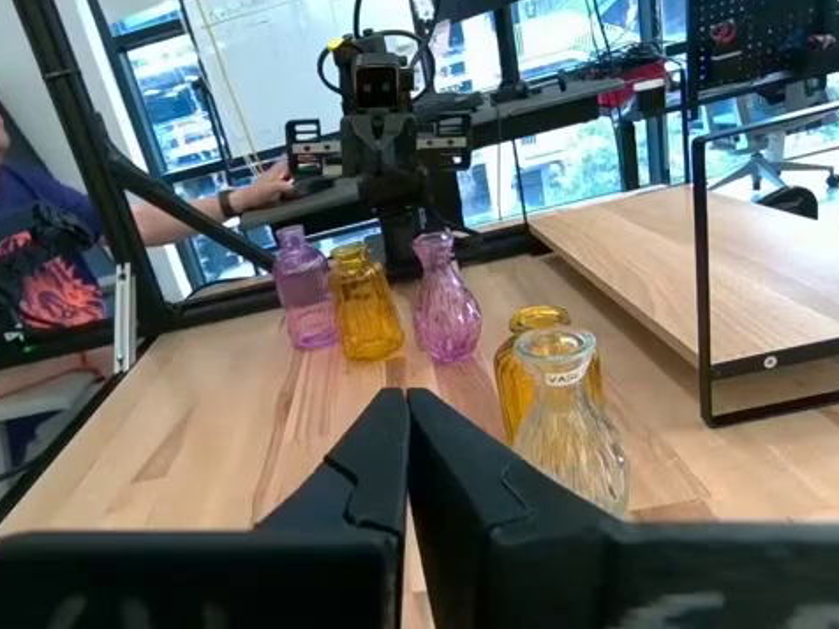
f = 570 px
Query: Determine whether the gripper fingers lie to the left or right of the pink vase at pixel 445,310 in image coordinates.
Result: Left.
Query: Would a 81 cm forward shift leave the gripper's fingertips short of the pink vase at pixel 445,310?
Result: No.
